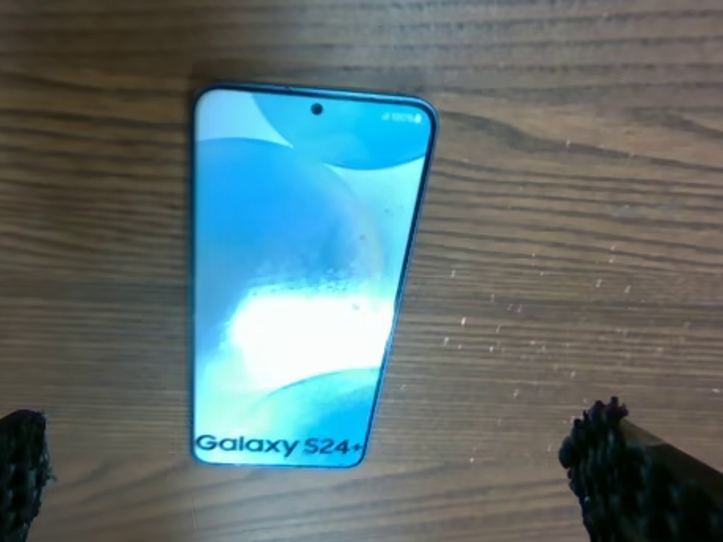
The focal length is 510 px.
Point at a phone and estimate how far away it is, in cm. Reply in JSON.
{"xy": [312, 156], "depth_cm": 15.8}
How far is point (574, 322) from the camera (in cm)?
20.4
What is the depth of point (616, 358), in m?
0.214
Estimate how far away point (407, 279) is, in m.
0.190
